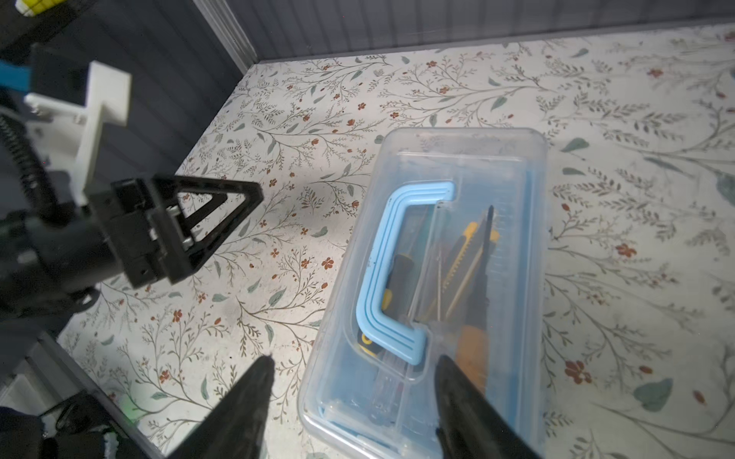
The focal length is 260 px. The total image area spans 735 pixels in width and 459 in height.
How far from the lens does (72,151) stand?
172 millimetres

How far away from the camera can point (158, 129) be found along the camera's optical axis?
0.584 metres

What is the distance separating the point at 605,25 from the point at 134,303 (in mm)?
884

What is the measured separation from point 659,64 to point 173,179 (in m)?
0.566

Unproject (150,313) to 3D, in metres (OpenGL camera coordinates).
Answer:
(-0.333, -0.138, -0.421)

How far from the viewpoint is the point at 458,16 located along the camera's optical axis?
478 millimetres

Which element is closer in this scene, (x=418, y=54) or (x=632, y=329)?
(x=632, y=329)

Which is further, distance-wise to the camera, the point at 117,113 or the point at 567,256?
the point at 567,256

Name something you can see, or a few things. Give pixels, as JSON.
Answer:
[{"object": "yellow-black utility knife", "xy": [465, 254]}]

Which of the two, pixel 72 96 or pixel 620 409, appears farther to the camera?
pixel 620 409

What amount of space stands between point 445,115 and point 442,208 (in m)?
0.260

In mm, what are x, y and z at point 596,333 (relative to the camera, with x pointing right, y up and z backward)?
(224, -95, -237)

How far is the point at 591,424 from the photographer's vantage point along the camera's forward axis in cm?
21.3

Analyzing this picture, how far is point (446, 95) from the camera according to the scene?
43.0 centimetres

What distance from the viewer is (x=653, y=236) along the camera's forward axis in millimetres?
257

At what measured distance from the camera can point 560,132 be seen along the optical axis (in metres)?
0.337

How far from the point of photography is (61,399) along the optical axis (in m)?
0.400

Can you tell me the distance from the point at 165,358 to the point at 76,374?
183 mm
